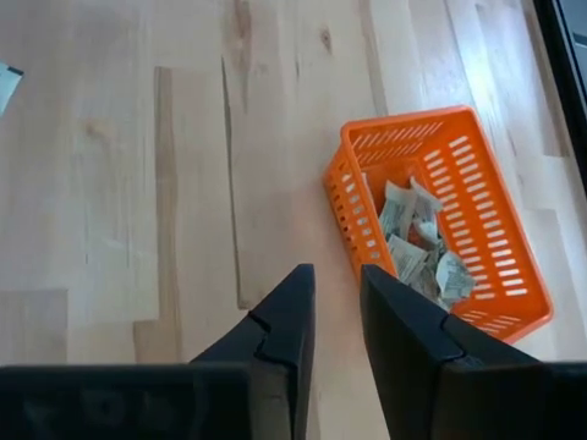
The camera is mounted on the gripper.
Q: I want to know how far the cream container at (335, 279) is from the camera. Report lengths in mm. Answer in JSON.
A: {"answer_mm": null}
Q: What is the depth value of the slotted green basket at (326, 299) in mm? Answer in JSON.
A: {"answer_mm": null}
Q: What depth does the camera see the spot at pixel (437, 81) at in mm? Answer in JSON.
A: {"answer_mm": 345}
